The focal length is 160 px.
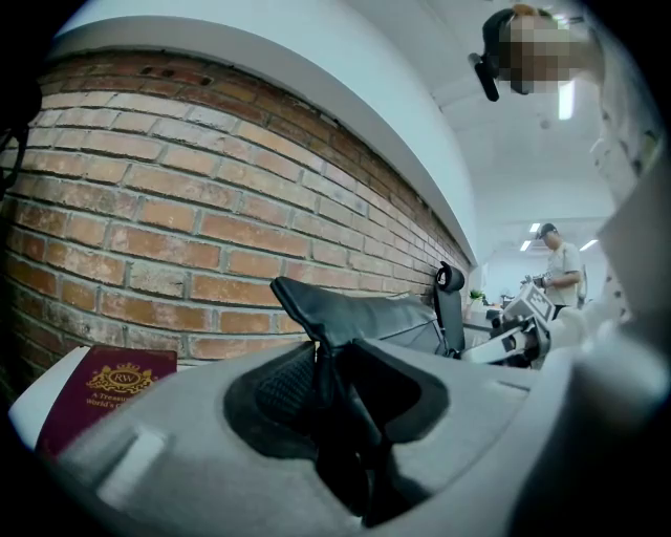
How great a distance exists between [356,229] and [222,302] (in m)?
0.395

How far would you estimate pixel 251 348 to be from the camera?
0.288 meters

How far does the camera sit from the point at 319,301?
11.1cm

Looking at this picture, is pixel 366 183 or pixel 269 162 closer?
pixel 269 162

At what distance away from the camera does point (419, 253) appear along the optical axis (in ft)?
2.488

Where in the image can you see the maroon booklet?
(99,394)

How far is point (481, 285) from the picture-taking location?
1895 millimetres

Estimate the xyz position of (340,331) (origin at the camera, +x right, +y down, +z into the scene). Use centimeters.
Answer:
(0.3, 4.5, 10.4)

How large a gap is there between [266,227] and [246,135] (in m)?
0.220

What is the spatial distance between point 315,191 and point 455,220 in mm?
944

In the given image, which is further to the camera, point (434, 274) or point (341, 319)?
point (434, 274)

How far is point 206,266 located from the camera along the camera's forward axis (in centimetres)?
24.0

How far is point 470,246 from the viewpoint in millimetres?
1228

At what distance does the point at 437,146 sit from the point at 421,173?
362 mm

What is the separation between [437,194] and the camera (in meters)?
0.643

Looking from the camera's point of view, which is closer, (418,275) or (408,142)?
(408,142)

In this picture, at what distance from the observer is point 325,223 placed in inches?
15.75

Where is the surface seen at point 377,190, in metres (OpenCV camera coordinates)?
(0.156, -0.280, 0.534)
